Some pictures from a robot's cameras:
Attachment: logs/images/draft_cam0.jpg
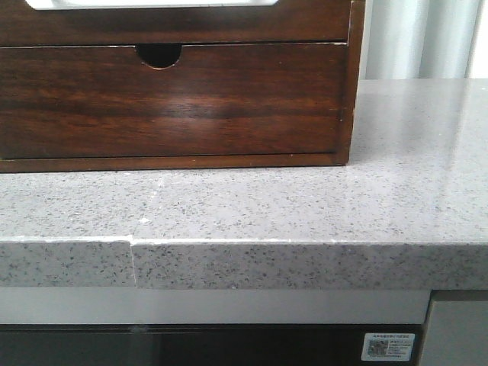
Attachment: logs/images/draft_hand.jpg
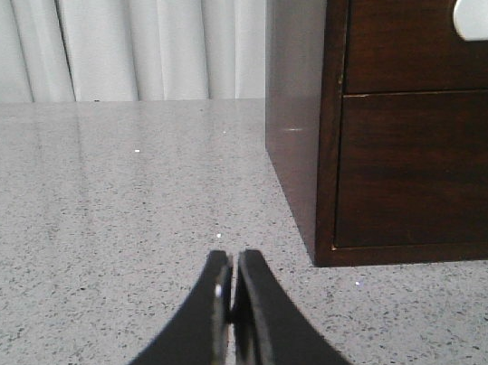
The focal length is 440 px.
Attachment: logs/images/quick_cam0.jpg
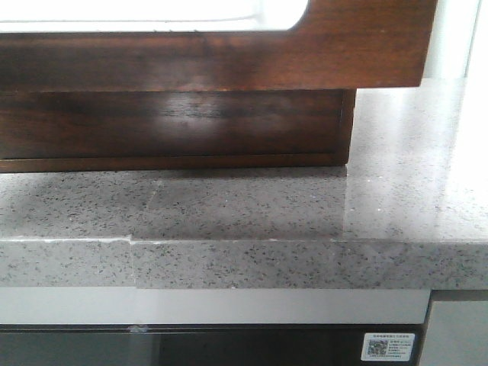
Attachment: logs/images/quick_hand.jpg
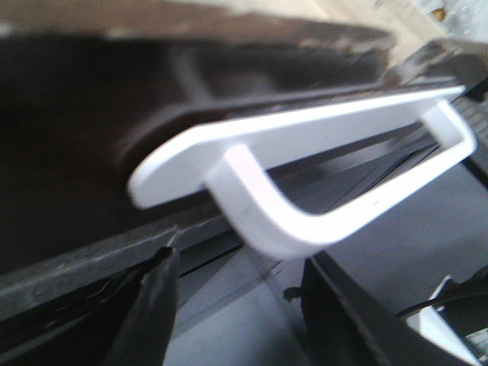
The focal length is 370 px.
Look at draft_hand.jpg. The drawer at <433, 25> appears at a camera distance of 24.4 cm.
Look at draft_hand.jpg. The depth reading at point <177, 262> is 31.0 cm.
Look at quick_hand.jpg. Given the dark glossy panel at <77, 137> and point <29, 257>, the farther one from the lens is point <29, 257>.
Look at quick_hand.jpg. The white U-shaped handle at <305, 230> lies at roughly 8.9 cm from the camera.
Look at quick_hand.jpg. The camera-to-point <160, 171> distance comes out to 7.2 cm.
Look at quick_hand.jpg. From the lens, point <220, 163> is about 8.4 cm away.
